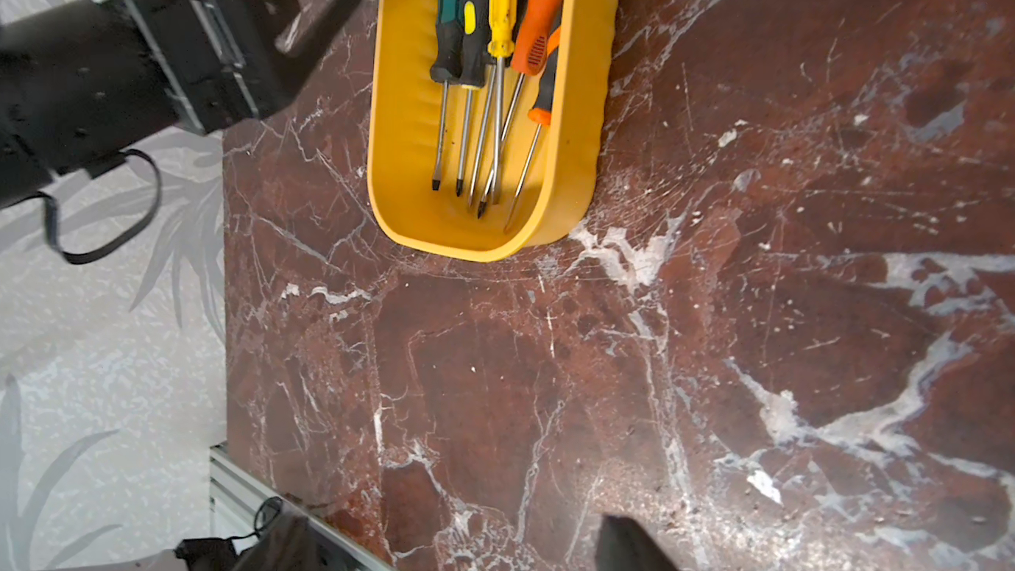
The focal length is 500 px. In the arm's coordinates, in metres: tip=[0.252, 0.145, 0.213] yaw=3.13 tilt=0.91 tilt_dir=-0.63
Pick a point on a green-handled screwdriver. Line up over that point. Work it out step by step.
Green-handled screwdriver: pixel (445, 73)
Spot straight below the gripper: (769, 370)
Offset right in the picture ~ -0.199 m
Offset up in the picture ~ 0.178 m
Picture right, in the arm's axes = (cos(yaw), sin(yaw)) = (cos(3.13), sin(3.13)) = (-1.000, 0.012)
Picture up, in the arm's axes = (-sin(yaw), cos(yaw)) = (-0.012, -1.000)
Move = offset right * picture right + offset up * picture up = -0.199 * (-1.000, 0.012) + 0.178 * (-0.012, -1.000) = (0.197, -0.180) m
Target = tip + move = (0.252, 0.145) + (0.197, -0.180) = (0.449, -0.035) m
Length of the move = sqrt(0.197**2 + (-0.180)**2) = 0.267 m
Already lined up (within 0.02 m)? 0.267 >= 0.02, so no
